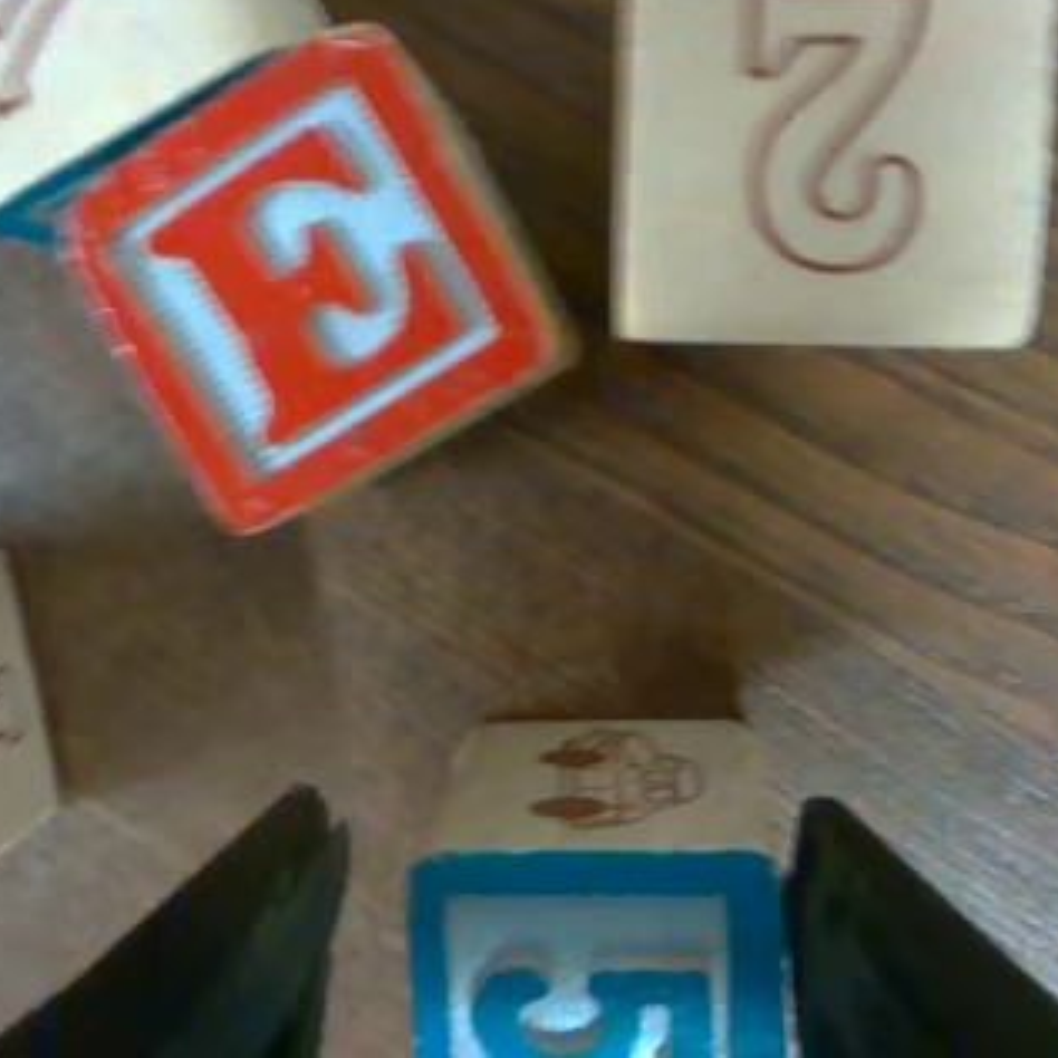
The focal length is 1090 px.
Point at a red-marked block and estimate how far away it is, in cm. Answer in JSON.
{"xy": [309, 282], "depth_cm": 8.3}
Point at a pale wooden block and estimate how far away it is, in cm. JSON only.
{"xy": [838, 55], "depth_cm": 7.7}
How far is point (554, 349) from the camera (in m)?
0.082
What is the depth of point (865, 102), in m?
0.078
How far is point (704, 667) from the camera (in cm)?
11.4
